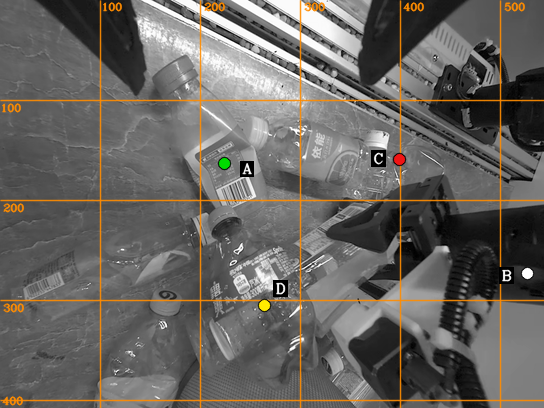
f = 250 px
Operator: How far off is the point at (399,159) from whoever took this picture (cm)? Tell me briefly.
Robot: The point at (399,159) sits 43.9 cm from the camera.
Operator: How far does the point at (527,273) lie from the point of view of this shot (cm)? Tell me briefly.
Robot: The point at (527,273) is at a depth of 15.6 cm.
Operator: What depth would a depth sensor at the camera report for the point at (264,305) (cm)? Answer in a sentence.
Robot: Measured from the camera, the point at (264,305) is 18.5 cm away.
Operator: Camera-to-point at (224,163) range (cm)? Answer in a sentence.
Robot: The point at (224,163) lies at roughly 26.1 cm from the camera.
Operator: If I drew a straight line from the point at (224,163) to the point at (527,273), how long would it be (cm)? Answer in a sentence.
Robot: Measured point to point, the point at (224,163) and the point at (527,273) are 23.4 cm apart.
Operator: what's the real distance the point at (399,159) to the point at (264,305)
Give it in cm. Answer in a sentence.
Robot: The distance from the point at (399,159) to the point at (264,305) is 35.9 cm.
